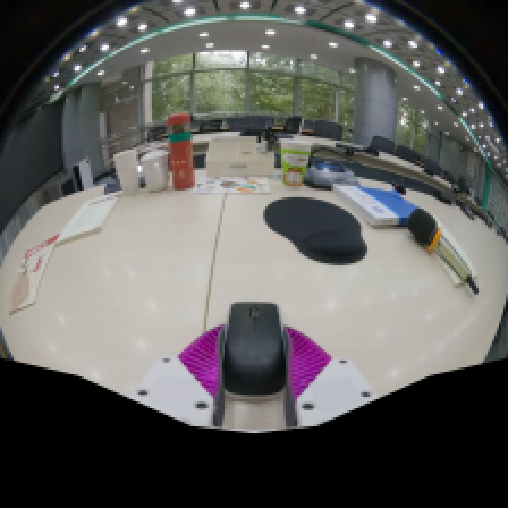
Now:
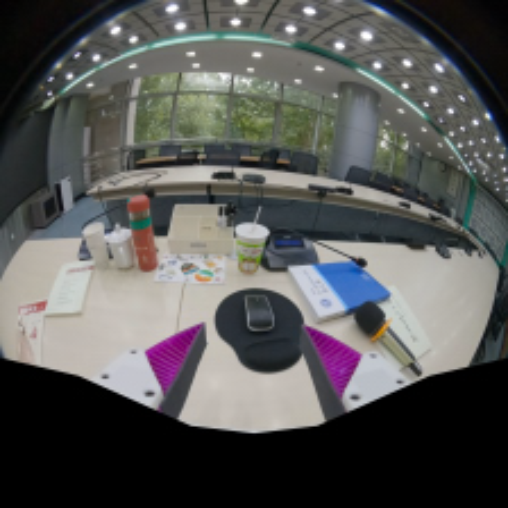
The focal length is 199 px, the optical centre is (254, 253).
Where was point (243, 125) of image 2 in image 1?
[262, 103]
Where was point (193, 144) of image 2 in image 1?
[214, 118]
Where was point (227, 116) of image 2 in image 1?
[245, 94]
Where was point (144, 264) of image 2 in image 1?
[179, 180]
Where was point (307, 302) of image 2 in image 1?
[359, 207]
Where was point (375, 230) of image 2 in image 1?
hidden
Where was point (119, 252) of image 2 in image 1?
[153, 168]
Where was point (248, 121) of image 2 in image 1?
[267, 98]
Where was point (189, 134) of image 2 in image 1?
[209, 110]
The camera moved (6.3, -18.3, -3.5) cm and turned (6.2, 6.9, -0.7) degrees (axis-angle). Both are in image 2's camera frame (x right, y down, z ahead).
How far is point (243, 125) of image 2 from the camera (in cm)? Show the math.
Same point in image 1: (262, 103)
Lens distortion: too large to triangulate
Estimated depth ≈ 452.5 cm
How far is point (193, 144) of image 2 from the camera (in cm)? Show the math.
Same point in image 1: (214, 118)
Lens distortion: too large to triangulate
Estimated depth ≈ 451.6 cm
